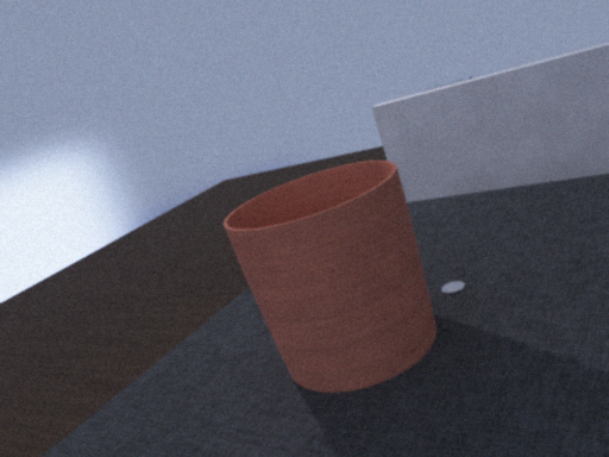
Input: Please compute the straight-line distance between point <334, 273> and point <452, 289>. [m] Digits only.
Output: 0.151
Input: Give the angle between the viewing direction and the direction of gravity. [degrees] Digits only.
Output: 74
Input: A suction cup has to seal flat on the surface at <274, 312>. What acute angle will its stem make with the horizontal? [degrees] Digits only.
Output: 3
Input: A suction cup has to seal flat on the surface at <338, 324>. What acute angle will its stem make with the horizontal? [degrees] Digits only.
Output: 3
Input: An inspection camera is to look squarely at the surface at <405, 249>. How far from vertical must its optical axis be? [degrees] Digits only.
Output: 88
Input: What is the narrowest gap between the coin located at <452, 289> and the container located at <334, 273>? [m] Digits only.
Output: 0.028
